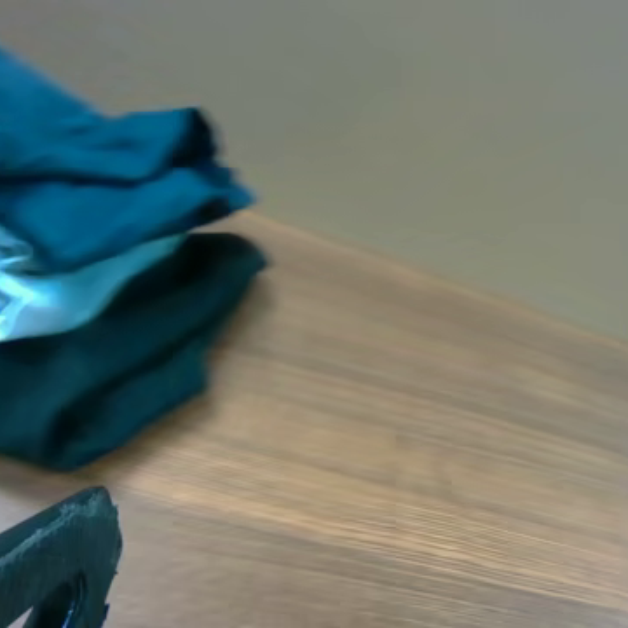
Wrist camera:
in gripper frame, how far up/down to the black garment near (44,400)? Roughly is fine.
Go 70 millimetres down.
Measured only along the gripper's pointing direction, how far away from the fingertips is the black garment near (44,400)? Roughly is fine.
133 millimetres or so.
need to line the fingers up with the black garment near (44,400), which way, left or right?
Pretty sure it's left.
